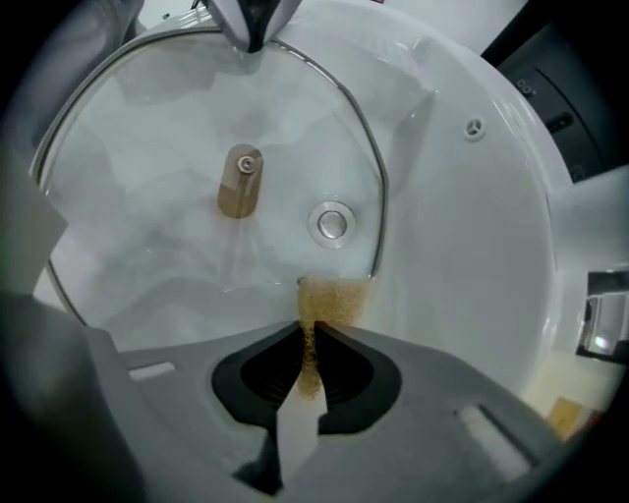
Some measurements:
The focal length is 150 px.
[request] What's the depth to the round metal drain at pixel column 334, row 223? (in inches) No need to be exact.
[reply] 7in
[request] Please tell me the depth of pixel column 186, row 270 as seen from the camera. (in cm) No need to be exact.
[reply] 14cm
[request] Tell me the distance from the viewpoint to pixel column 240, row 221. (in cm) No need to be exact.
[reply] 16cm
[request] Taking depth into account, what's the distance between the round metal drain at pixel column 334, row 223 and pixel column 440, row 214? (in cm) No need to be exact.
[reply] 11cm
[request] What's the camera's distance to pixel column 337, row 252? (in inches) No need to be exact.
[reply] 7in
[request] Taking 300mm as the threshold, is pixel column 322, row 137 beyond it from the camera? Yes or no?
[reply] no
